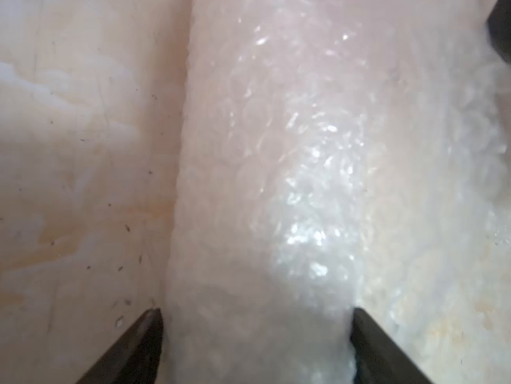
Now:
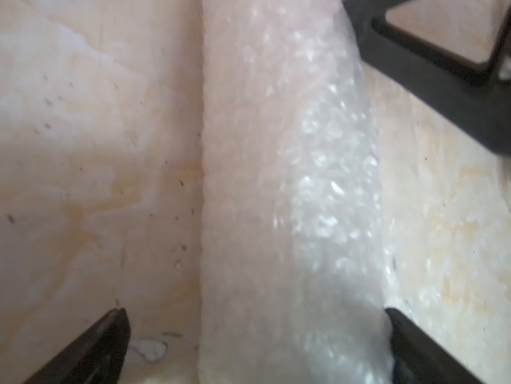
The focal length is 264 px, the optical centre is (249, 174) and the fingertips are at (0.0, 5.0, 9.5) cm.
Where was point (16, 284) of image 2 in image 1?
out of view
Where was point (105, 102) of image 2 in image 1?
[36, 139]
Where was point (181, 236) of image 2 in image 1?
[125, 289]
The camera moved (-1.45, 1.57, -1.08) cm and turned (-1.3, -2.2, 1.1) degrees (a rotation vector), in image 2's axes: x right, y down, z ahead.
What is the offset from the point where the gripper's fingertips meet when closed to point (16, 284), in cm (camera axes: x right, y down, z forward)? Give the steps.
Same point in image 1: out of view, so can't triangulate
Depth by eye ~ 9.3 cm
Right of the camera ~ -8.2 cm
Down from the camera ~ 3.6 cm
Offset = (right, down, depth) - fingertips = (-8.2, 3.6, 9.3) - (0.0, 5.0, 9.5) = (-8.2, -1.4, -0.2) cm
Between the fingers? no
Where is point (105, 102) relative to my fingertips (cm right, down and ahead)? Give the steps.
Same point in image 1: (36, 139)
Lens distortion: small
Corrected for the turn = (36, 139) rotated by (1.3, 2.2, -1.1) degrees = (51, 138)
Disparity in x = 51 - 105 = -54 px
Pixels from centre = 51 - 249 = -198 px
Depth = (focal length * move right - pixels from centre * move ahead) / disparity = (264 * (-1.45) - (-198) * (-1.08)) / (-54) = (-382.8 - 213.84) / (-54) = -596.64 / (-54) = 11.0 cm
Right of the camera ~ -6.0 cm
Down from the camera ~ -2.8 cm
Offset = (right, down, depth) - fingertips = (-6.0, -2.8, 11.0) - (0.0, 5.0, 9.5) = (-6.0, -7.8, 1.5) cm
Between the fingers? no
